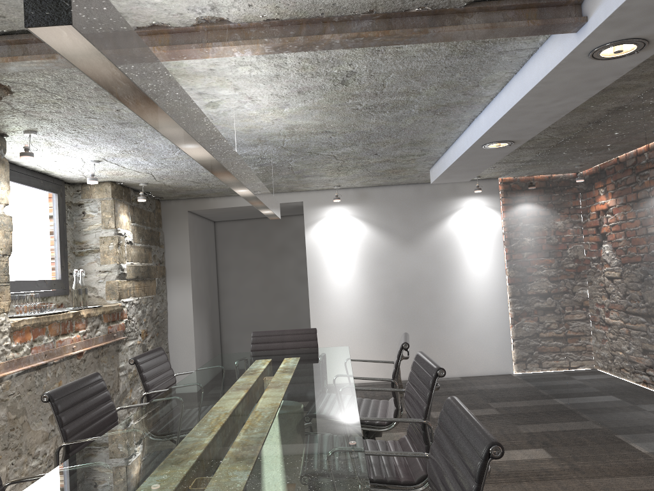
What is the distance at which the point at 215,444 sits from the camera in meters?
1.79

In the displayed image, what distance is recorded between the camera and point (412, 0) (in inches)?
77.3

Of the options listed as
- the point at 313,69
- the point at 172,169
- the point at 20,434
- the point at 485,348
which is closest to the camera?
the point at 313,69

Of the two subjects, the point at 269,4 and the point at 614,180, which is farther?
the point at 614,180

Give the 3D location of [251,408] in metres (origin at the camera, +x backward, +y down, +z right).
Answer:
(-2.26, 0.65, -0.30)

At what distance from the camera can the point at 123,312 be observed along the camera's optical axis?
4.95 m

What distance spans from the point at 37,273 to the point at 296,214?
12.4 ft

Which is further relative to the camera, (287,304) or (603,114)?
(287,304)

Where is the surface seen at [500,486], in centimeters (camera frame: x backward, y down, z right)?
(-310, 132, 95)

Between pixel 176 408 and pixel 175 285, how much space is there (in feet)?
13.4

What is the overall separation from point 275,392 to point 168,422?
548 millimetres

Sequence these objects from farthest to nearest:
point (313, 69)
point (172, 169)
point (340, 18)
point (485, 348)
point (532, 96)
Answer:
point (485, 348) > point (172, 169) > point (532, 96) > point (313, 69) > point (340, 18)

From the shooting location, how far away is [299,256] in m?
7.64

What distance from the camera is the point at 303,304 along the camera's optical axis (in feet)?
25.0

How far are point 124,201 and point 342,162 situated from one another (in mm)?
2056

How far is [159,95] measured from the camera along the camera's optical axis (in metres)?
1.29

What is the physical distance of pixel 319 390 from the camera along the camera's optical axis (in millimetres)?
2524

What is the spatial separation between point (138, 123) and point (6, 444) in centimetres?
194

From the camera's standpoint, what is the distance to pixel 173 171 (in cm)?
471

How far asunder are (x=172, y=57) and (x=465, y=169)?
315cm

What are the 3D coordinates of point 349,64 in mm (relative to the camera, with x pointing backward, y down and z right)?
(-2540, -809, 102)

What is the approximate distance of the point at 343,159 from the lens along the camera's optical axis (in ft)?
15.3

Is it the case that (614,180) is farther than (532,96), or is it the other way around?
(614,180)
